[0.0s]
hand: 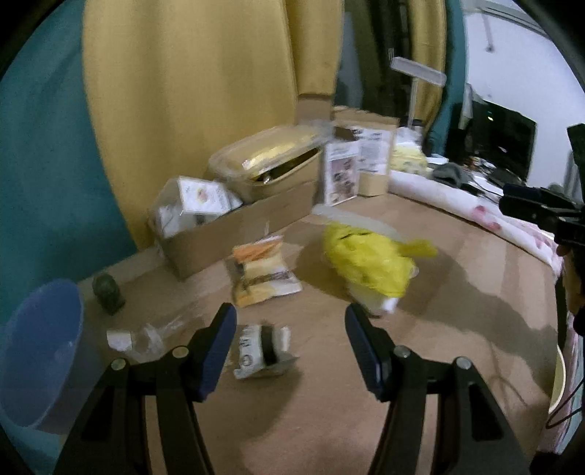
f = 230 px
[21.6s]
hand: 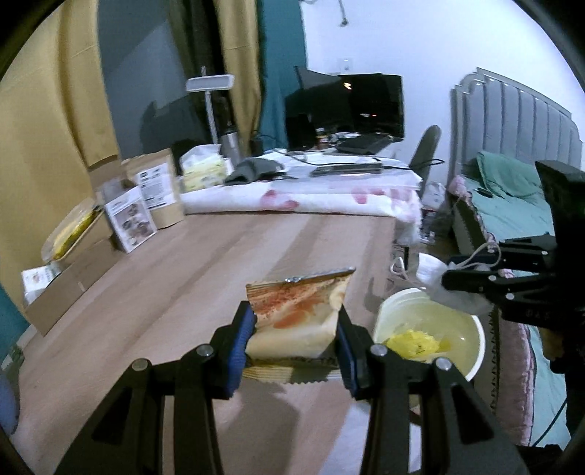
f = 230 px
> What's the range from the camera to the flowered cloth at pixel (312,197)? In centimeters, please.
42.0 cm.
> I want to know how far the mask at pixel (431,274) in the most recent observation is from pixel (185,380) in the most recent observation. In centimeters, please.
20.0 cm.
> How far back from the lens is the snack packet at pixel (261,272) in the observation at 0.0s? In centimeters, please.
23.4 cm.
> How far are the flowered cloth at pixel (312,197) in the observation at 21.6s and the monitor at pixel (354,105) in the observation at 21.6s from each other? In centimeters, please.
125.5 cm.
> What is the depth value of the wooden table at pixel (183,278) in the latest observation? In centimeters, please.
32.1 cm.
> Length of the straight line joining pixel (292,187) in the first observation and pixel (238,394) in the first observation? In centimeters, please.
28.3 cm.
